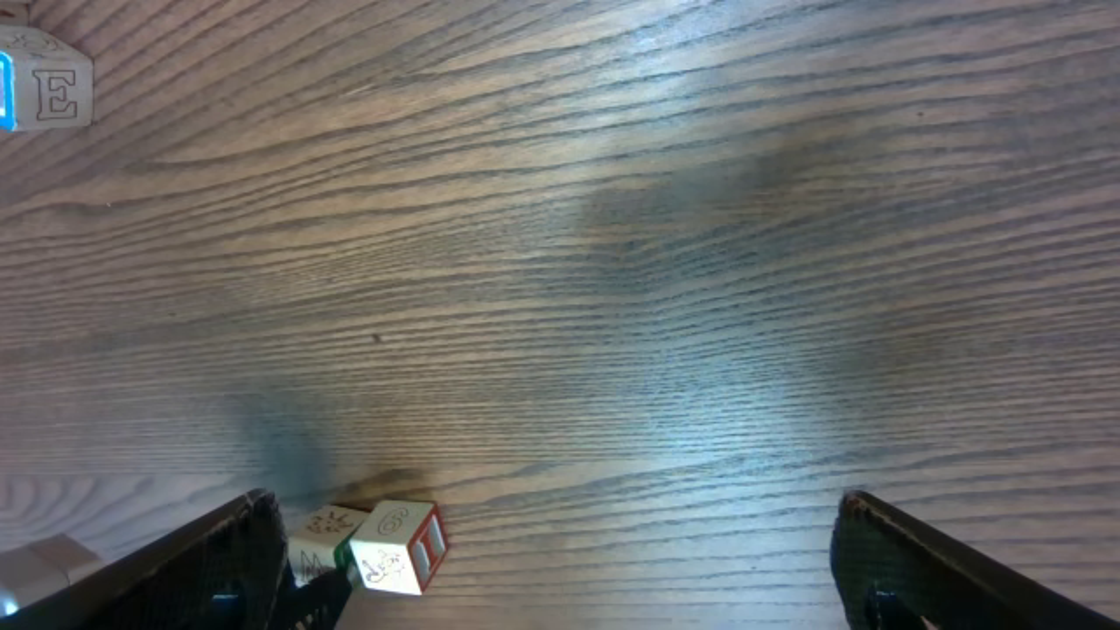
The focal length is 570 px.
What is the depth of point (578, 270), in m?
0.208
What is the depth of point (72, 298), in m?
0.294
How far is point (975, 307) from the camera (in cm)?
17.5
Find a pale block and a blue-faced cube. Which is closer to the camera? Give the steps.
Pale block: at (398, 545), depth: about 25.0 cm
Blue-faced cube: at (44, 69), depth: about 21.6 cm
Comparison: 21.6 < 25.0
Closer: blue-faced cube
